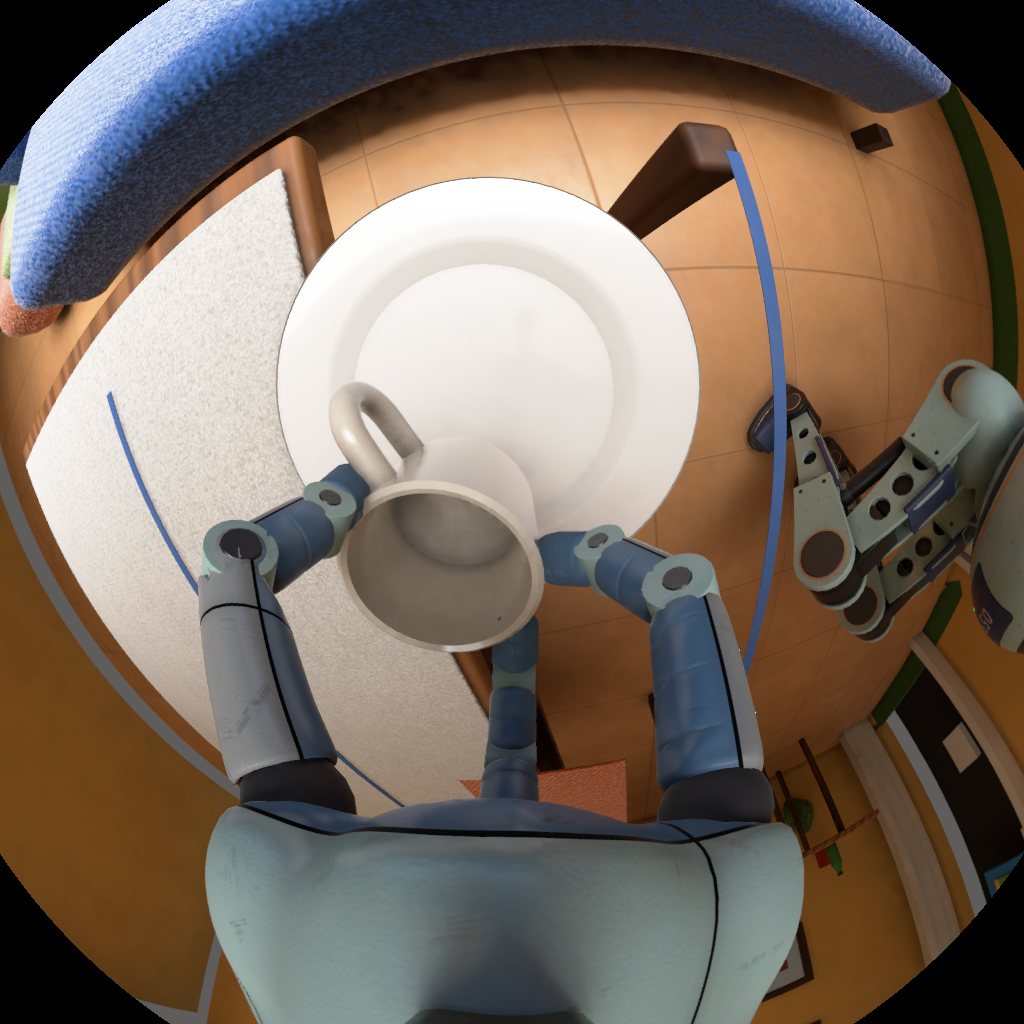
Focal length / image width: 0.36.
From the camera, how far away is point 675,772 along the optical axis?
0.043 meters

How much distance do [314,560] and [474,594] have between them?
3.42 inches

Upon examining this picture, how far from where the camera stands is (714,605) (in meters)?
0.066

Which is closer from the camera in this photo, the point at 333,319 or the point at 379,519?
the point at 379,519

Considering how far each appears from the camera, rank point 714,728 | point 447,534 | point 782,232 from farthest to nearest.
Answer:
point 782,232 > point 447,534 > point 714,728

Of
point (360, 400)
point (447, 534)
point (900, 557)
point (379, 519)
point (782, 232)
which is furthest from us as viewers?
point (782, 232)

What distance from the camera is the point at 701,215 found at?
0.446m

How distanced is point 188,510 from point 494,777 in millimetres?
331

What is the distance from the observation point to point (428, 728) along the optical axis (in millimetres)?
364

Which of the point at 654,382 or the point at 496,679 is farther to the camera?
the point at 654,382

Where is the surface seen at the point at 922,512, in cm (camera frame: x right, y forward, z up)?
(51.0, 25.6, -0.1)

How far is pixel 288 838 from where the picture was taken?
25 millimetres

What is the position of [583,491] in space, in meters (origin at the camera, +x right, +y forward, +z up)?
(0.045, 0.230, 0.013)

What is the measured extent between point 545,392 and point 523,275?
0.070m

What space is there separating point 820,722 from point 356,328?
2342 mm

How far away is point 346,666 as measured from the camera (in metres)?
0.318

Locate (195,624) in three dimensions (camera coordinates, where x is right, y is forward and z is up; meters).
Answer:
(-0.374, 0.312, -0.133)

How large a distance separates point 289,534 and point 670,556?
0.091 metres

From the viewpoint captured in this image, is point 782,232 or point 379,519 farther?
point 782,232

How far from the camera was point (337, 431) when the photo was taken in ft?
0.340

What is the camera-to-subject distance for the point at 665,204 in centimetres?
24.8

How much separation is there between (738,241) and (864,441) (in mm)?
580

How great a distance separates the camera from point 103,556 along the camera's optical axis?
27.8 cm
